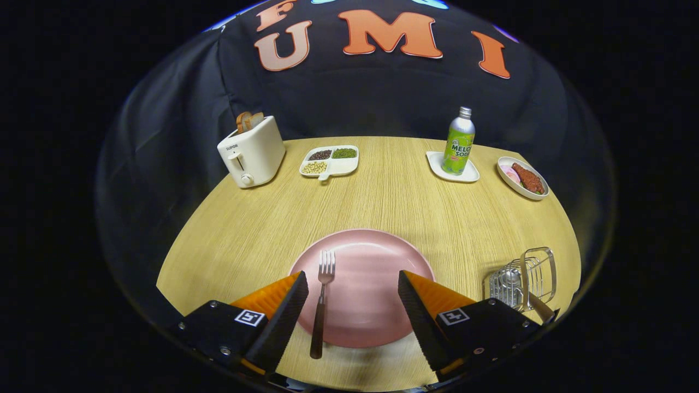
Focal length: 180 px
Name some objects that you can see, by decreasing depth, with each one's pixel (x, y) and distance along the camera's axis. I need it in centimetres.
white divided dish: [336, 167]; 43.2 cm
white divided dish: [470, 174]; 38.7 cm
white toaster: [253, 157]; 35.9 cm
bread slice: [249, 123]; 35.1 cm
green soda bottle: [461, 135]; 30.4 cm
fork: [326, 269]; 24.1 cm
pink plate: [365, 309]; 19.5 cm

